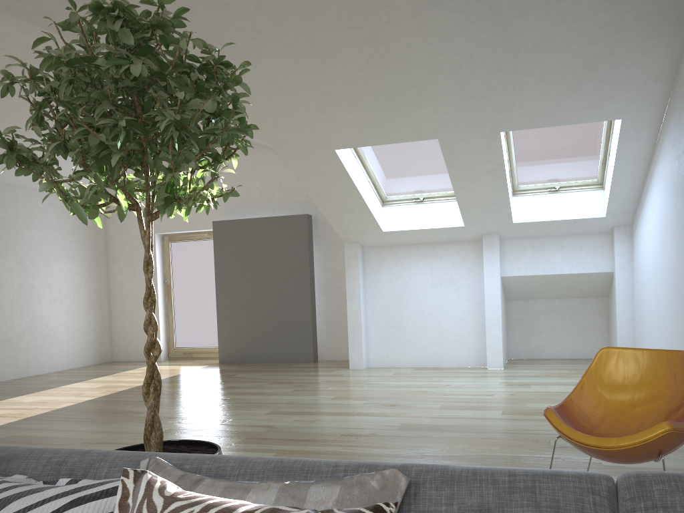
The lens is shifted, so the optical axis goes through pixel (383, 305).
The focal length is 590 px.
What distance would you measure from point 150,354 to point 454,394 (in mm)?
4267

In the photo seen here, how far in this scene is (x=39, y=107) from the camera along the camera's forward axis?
173cm

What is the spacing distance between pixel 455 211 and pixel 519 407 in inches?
120

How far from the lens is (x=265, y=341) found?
9149 millimetres

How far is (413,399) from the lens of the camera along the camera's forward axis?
5.68 metres

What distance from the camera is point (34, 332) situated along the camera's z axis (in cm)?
875

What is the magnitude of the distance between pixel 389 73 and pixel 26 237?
258 inches

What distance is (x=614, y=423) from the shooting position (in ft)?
9.67

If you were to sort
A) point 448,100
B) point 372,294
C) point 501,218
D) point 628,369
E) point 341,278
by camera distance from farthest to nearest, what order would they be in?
point 341,278 > point 372,294 > point 501,218 > point 448,100 > point 628,369

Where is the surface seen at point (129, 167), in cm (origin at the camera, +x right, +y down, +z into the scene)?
(-74, -40, 173)

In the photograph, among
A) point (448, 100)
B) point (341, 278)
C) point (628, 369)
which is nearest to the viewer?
point (628, 369)

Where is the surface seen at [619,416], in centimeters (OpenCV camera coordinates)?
(119, 56, 297)

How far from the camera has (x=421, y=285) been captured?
792cm

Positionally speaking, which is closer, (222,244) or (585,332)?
(585,332)

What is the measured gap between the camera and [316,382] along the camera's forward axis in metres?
7.00

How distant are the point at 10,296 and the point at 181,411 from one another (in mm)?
4523

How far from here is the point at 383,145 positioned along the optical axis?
6.50m

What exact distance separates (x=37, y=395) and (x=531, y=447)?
19.1 feet

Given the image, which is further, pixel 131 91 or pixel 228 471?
pixel 131 91

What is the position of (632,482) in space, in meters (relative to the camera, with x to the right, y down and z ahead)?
(0.48, 0.34, 1.15)

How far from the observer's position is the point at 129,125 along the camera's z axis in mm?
1590

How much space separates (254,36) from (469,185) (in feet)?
9.16

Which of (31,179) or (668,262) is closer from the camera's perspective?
(668,262)
